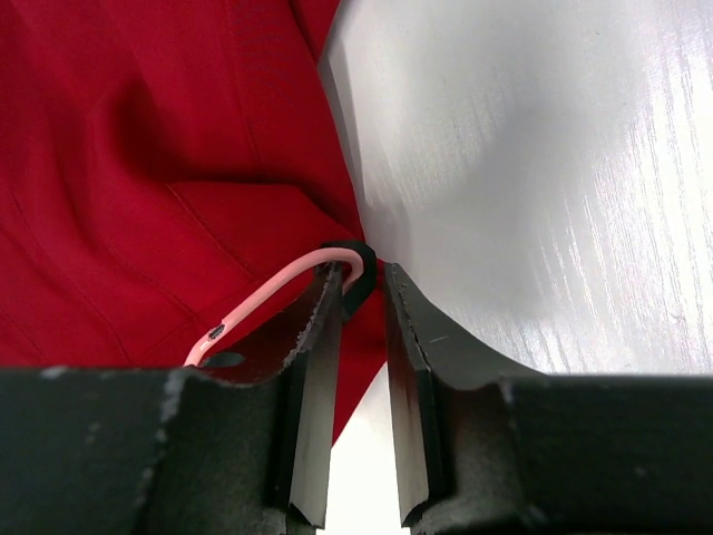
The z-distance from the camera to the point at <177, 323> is 7.5 inches.
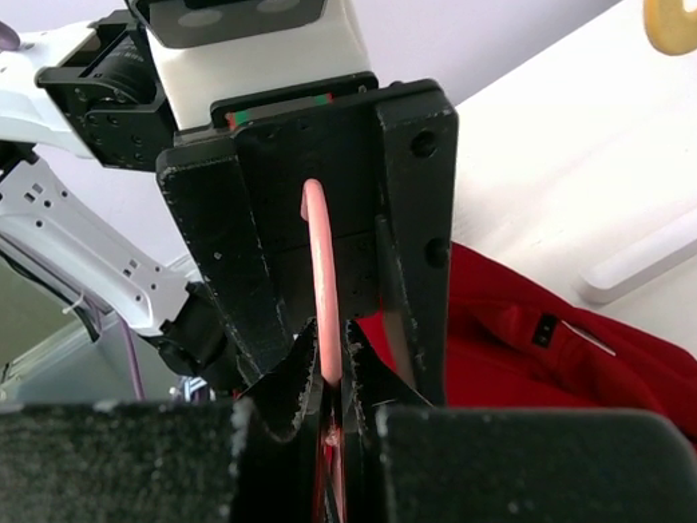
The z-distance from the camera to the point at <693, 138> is 21.4 inches.
